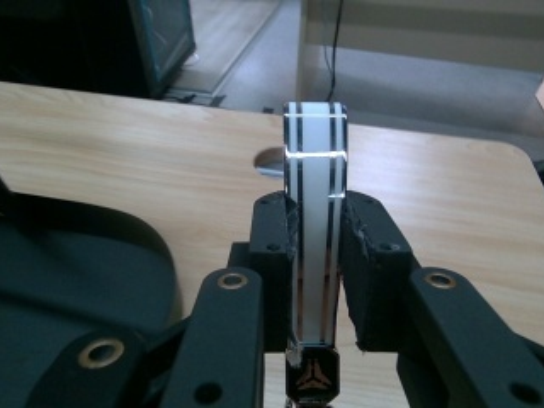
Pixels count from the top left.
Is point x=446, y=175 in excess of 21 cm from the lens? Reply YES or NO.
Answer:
YES
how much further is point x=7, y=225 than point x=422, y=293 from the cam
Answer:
~22.9 cm
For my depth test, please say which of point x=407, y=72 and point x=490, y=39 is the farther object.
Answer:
point x=407, y=72
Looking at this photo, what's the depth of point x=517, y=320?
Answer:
~24.0 cm
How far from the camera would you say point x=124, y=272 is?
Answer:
~26.3 cm
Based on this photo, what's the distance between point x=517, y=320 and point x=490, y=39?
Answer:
~129.8 cm
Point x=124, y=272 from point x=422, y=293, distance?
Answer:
~23.8 cm
